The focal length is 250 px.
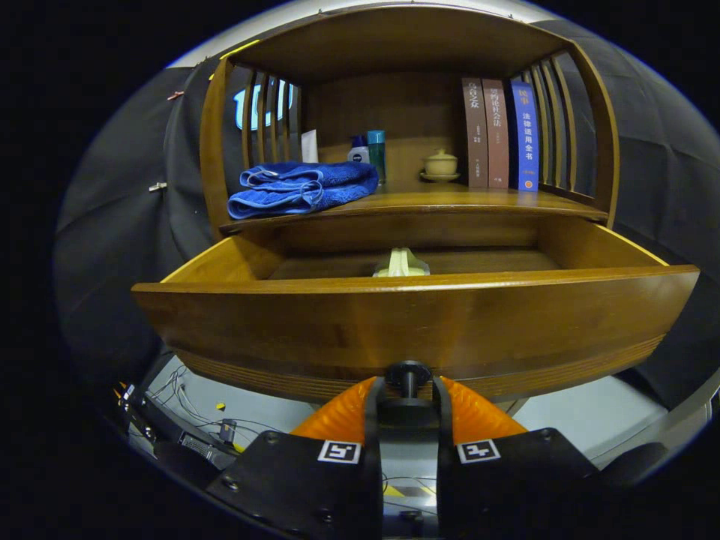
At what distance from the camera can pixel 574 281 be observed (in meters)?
0.092

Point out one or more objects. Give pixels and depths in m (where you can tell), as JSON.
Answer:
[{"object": "folded blue towel", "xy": [301, 190], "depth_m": 0.275}, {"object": "countertop", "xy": [450, 199]}, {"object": "grey floor", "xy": [266, 403]}, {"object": "wooden drawer", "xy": [413, 322], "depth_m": 0.120}, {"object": "small black knob", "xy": [408, 373], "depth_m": 0.125}]

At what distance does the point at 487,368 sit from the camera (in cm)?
12.1

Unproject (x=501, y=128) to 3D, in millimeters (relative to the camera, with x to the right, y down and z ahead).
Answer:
(228, -294, 309)

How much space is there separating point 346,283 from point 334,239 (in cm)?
30.6

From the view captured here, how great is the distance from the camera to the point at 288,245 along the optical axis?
17.87 inches

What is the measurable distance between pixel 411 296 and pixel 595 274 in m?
0.112

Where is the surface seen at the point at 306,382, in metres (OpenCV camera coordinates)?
(-0.040, 0.087, 0.149)

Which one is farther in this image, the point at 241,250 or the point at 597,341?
the point at 241,250

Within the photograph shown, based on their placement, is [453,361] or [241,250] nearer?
[453,361]

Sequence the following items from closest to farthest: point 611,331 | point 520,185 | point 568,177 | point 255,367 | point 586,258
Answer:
point 611,331
point 255,367
point 586,258
point 568,177
point 520,185

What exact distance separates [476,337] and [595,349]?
97 millimetres

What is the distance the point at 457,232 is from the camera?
0.369 metres

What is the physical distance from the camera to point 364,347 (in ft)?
0.432

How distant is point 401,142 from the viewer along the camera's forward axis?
0.513m

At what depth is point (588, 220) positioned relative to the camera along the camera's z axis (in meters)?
0.205

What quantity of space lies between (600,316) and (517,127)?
389 mm

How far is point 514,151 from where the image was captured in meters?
0.321
